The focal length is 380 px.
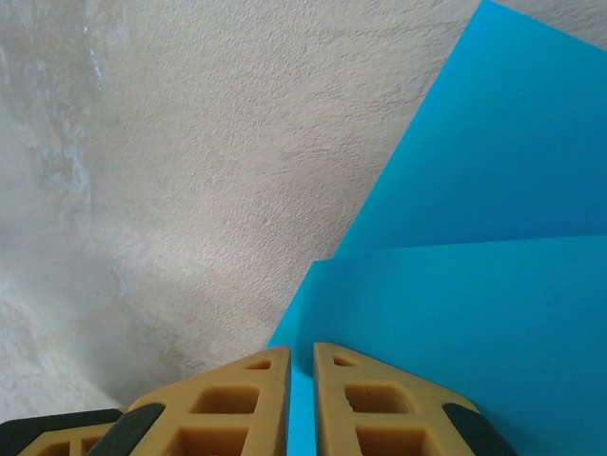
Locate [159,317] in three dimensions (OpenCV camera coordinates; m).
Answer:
(-0.054, 0.033, 0.139)

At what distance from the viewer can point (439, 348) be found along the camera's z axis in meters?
0.07

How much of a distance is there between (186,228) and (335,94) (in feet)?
0.21

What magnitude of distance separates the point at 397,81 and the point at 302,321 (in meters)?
0.06

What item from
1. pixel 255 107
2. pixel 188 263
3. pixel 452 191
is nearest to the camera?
pixel 452 191

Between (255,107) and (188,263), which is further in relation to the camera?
(188,263)

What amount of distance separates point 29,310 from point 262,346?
0.612 feet

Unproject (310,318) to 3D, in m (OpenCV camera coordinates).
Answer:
(0.002, 0.021, 0.089)

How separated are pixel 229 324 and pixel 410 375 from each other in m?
0.06

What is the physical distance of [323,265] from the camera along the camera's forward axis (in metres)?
0.08

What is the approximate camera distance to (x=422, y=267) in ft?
0.22

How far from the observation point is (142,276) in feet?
0.45

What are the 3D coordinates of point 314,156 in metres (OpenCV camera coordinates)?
(0.002, -0.016, 0.084)

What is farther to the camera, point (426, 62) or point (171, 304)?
point (171, 304)

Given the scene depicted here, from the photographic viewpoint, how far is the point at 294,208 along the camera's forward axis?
0.09m

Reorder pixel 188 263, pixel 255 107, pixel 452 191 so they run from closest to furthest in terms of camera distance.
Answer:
pixel 452 191
pixel 255 107
pixel 188 263

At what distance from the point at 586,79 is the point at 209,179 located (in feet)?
0.28

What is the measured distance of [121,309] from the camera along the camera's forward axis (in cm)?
15.4

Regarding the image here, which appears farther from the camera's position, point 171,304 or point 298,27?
point 171,304

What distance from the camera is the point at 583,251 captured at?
4.9 centimetres

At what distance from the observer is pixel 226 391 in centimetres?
7.2

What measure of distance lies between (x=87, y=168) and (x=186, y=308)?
2.62 inches

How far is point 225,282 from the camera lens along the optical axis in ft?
0.37
